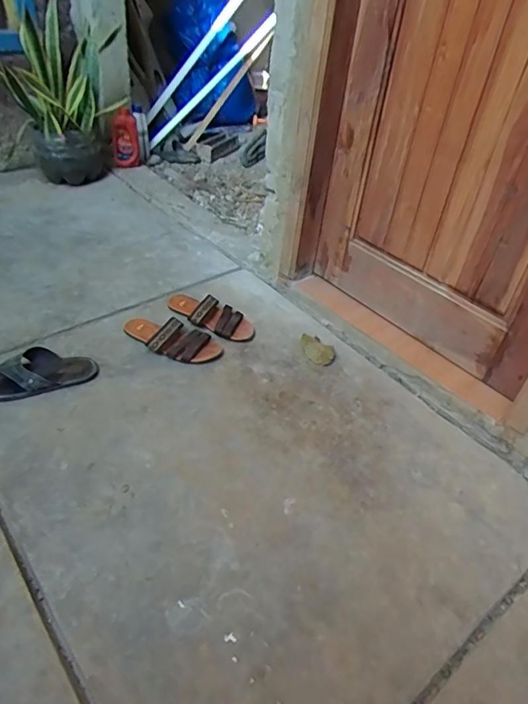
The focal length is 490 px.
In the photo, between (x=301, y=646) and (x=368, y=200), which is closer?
(x=301, y=646)

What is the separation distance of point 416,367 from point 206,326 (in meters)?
0.523

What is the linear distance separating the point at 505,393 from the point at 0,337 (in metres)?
1.133

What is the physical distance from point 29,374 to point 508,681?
99.3cm

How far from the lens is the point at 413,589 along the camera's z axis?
80.7 cm

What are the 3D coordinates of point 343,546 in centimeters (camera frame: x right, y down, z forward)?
(13.9, 33.9, 85.5)

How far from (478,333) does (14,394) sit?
0.985m

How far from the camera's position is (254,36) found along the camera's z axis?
2.361m

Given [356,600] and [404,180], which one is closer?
[356,600]

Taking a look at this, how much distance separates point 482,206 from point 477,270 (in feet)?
0.430

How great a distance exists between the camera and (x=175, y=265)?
145.2 cm

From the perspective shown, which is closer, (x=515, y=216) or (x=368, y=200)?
(x=515, y=216)

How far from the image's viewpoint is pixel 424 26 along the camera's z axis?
941 millimetres

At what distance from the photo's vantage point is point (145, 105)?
209.9 cm

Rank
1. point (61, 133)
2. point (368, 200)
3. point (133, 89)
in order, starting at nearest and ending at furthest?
point (368, 200) < point (61, 133) < point (133, 89)

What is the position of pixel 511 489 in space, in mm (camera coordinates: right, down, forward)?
(488, 272, 967)

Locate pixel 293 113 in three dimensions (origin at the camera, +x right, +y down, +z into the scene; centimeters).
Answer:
(7.0, -56.3, 115.8)

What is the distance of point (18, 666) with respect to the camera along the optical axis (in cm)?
66.9

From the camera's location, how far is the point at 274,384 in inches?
44.32

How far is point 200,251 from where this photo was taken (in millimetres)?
1544

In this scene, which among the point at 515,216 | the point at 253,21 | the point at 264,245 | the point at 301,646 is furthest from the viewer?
the point at 253,21

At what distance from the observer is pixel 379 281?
1.254m

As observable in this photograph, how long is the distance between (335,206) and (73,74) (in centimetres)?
112.5
